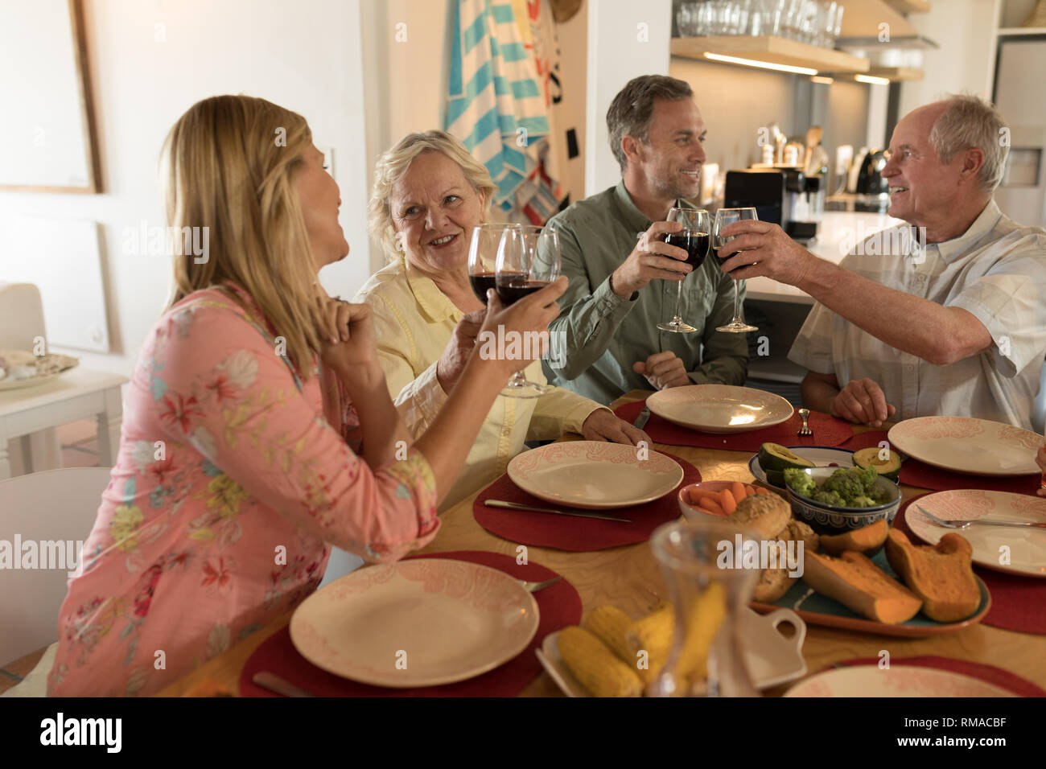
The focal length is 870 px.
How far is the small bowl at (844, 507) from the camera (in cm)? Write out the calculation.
Endpoints: (788, 499), (901, 497)
Actual size ≈ 14.8 cm
Size in the image = √((901 − 788)² + (499 − 497)²) = 113 px
Distance = focal length × actual size ÷ size in the image = 870 × 14.8 ÷ 113 = 113.9 cm
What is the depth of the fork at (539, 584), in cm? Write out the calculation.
Endpoints: (522, 584), (561, 578)
Actual size ≈ 4.8 cm
Size in the image = √((561 − 522)² + (584 − 578)²) = 39 px
Distance = focal length × actual size ÷ size in the image = 870 × 4.8 ÷ 39 = 107.1 cm
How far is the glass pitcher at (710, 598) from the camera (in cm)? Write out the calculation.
Endpoints: (706, 523), (702, 696)
Actual size ≈ 13.0 cm
Size in the image = √((706 − 702)² + (696 − 523)²) = 173 px
Distance = focal length × actual size ÷ size in the image = 870 × 13.0 ÷ 173 = 65.4 cm
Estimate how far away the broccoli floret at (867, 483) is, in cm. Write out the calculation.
Endpoints: (853, 466), (873, 496)
Actual size ≈ 4.8 cm
Size in the image = √((873 − 853)² + (496 − 466)²) = 36 px
Distance = focal length × actual size ÷ size in the image = 870 × 4.8 ÷ 36 = 116.0 cm
